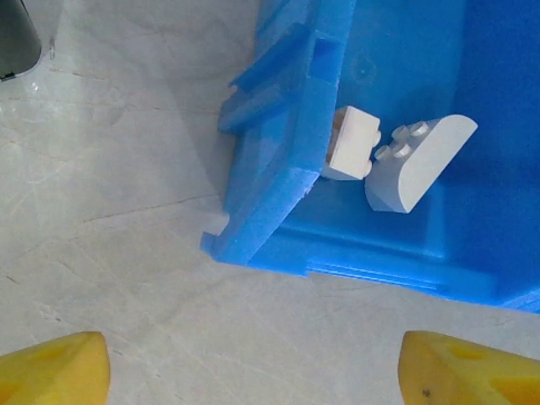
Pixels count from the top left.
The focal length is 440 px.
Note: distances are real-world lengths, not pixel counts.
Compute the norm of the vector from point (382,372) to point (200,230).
5.4 inches.
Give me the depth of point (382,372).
10.3 inches.
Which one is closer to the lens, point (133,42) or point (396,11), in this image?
Point (133,42).
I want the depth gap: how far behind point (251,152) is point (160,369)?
1.1 inches.
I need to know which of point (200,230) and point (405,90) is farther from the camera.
Point (405,90).
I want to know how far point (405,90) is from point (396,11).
1.8 inches.
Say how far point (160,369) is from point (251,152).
4.7 inches.
